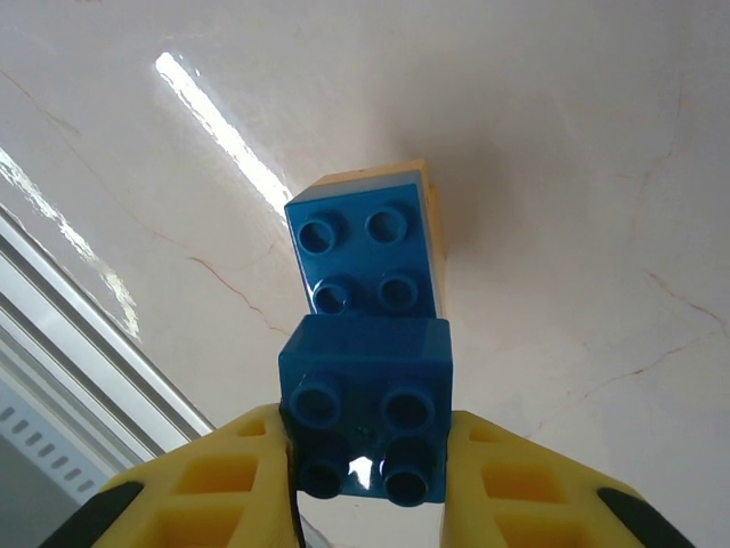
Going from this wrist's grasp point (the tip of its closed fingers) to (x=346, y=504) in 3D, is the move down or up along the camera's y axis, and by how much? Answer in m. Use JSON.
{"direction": "down", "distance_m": 0.094}

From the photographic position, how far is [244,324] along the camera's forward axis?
8.45 inches

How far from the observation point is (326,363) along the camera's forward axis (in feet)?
0.269

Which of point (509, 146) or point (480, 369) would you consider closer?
point (509, 146)

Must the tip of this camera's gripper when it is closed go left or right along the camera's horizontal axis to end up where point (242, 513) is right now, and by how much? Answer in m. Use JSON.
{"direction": "left", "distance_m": 0.017}

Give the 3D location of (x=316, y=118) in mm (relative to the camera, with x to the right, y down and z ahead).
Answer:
(-18, -60, 172)

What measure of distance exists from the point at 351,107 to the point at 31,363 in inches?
9.12

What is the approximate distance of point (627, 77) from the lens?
0.148 metres

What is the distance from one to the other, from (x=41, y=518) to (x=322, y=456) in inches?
13.42

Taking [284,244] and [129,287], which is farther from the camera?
[129,287]

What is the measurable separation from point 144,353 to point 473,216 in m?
0.180

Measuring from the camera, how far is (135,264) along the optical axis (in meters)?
0.212

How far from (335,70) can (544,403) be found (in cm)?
16.6

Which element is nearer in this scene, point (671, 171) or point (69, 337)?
point (671, 171)

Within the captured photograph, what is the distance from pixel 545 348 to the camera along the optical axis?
19.1 cm

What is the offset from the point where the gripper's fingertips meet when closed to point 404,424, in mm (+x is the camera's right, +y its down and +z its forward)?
(6, -7, -14)

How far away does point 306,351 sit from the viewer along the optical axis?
0.275 feet

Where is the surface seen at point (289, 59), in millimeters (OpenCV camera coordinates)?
(-27, -79, 165)

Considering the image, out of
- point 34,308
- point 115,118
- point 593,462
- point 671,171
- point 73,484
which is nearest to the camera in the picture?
point 671,171

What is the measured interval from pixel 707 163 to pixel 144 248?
229mm

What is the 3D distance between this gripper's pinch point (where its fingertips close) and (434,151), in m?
0.112

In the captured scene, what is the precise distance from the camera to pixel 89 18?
172 mm

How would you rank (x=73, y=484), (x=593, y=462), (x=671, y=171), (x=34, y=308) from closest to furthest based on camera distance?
(x=671, y=171), (x=593, y=462), (x=34, y=308), (x=73, y=484)

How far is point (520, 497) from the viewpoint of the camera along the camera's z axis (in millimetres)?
72

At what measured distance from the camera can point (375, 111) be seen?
167mm

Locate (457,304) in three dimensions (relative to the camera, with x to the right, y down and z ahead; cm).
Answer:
(4.0, 1.3, 19.0)

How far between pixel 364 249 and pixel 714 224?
0.140 m
